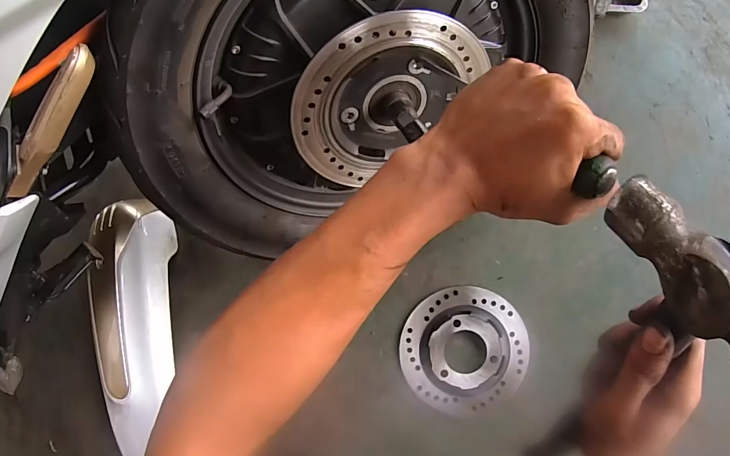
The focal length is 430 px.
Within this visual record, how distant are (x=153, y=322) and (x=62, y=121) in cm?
42.5

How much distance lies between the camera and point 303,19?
12.28 inches

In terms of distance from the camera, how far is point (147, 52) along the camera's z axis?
0.26 metres

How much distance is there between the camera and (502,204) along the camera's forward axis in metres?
0.23

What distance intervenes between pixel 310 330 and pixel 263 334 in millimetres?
27

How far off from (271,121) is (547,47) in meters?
0.28

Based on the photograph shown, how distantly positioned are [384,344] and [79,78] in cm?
48.1

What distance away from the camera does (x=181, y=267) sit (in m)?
0.66

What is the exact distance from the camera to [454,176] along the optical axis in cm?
22.8

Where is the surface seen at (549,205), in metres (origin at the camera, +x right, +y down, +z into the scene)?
(0.099, -0.015, 0.219)

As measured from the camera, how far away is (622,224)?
0.18m

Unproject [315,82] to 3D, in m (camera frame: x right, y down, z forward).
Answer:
(-0.038, -0.111, 0.312)

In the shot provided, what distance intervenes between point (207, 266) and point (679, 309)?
2.094 feet

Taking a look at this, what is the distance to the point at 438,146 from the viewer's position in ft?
0.79

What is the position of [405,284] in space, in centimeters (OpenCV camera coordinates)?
(5.5, 7.7, 58.1)

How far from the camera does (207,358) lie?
23.0 cm

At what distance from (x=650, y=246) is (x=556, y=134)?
71mm

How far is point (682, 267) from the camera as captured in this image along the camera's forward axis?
0.15 metres
